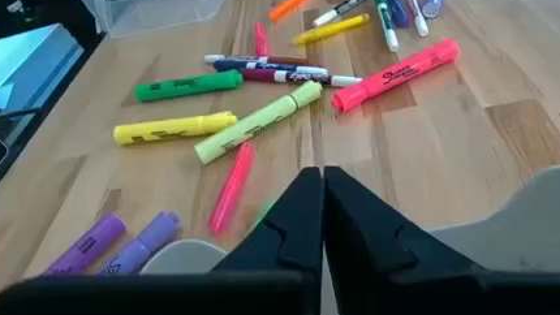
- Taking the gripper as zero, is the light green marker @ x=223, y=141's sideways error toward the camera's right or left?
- left
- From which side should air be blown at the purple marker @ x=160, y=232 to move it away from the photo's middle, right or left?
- right
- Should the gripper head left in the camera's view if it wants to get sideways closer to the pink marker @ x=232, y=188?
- yes
